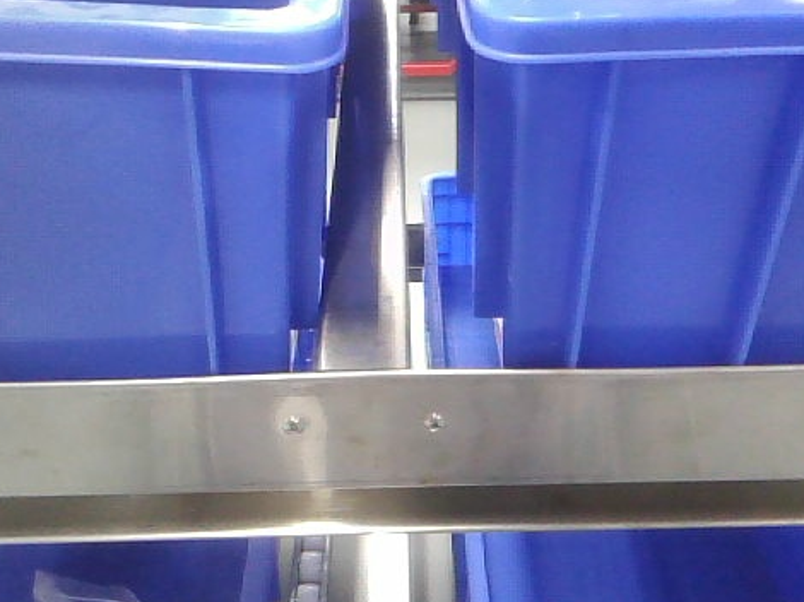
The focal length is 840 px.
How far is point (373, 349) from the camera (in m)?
0.34
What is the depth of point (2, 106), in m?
0.28
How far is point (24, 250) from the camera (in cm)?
31.2
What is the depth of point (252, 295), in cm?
32.4
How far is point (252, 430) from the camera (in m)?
0.34
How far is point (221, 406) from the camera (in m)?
0.34
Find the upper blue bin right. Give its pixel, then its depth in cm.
(710, 47), 25.5 cm
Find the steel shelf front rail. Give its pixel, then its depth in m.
(336, 455), 0.355 m
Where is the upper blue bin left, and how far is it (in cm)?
(105, 40), 25.0 cm
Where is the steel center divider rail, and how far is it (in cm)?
(365, 324), 35.8 cm
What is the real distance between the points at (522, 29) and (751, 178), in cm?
11.1
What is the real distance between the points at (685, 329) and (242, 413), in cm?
18.2
